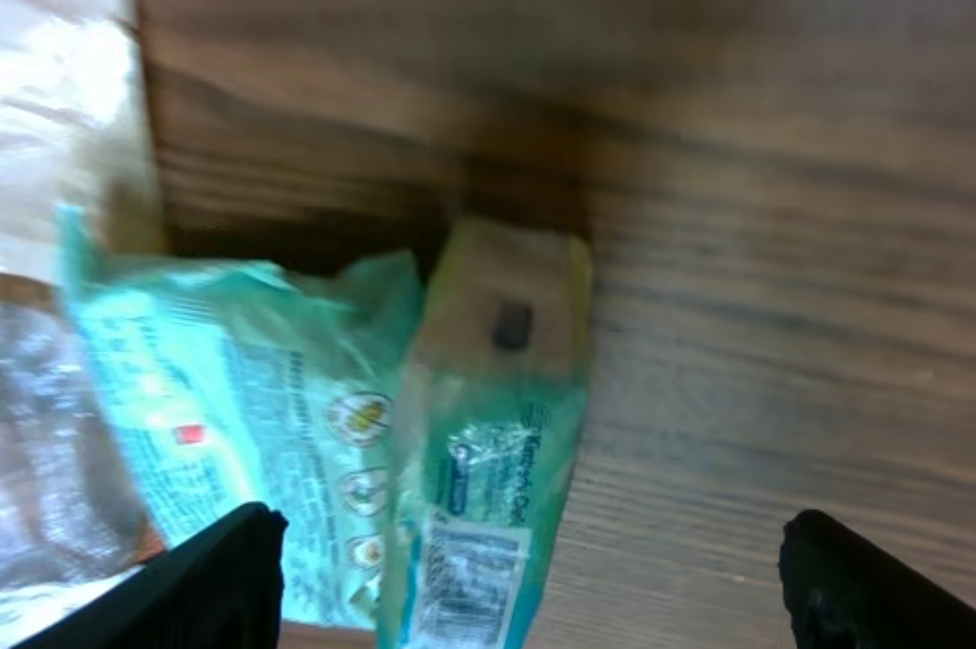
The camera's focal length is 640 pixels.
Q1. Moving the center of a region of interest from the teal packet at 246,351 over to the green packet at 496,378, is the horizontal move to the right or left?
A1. right

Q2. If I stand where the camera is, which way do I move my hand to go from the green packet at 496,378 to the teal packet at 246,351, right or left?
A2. left

